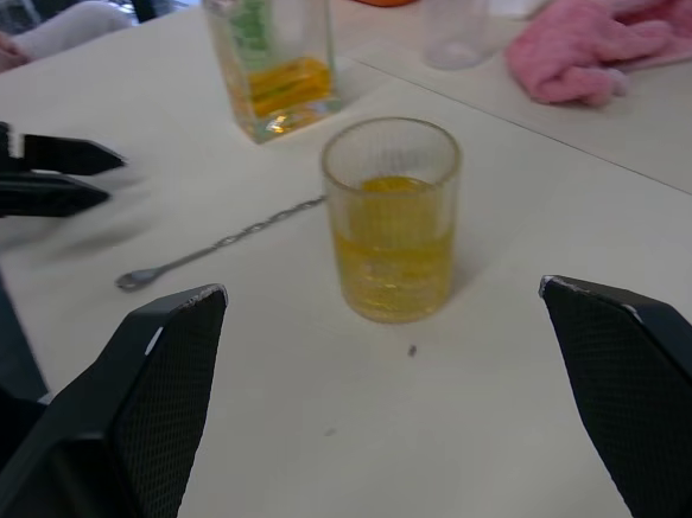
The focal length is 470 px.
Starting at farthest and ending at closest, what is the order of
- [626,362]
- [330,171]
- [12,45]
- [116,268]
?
[12,45] → [116,268] → [330,171] → [626,362]

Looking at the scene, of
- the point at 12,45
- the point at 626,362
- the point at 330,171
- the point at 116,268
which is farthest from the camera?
the point at 12,45

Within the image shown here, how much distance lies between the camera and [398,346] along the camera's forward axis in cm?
26.2

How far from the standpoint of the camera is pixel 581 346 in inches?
3.47

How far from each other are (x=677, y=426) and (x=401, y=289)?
190 mm

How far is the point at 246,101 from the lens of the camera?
0.40 meters

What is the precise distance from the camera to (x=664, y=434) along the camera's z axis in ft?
0.22

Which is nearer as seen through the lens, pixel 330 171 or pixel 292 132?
pixel 330 171

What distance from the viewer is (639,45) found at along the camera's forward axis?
42.9 centimetres

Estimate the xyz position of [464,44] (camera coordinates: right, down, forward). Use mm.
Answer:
(120, -217, 471)

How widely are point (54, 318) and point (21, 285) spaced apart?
4.9 centimetres

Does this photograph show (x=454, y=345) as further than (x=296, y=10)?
No

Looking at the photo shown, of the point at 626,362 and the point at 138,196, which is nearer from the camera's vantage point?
the point at 626,362

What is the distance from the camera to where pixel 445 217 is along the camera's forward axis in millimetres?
231

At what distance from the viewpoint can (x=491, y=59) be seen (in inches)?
19.52

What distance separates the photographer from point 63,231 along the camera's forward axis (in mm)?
356

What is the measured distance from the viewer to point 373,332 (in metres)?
0.27

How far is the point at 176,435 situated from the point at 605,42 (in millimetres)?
492

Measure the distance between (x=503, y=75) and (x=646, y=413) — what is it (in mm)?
462

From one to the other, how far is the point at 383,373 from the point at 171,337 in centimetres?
19.1

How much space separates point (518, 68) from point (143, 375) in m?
0.46

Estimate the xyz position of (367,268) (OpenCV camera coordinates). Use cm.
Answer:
(1.1, 0.5, 24.4)

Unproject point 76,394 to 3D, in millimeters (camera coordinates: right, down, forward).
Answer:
(-35, 18, 59)
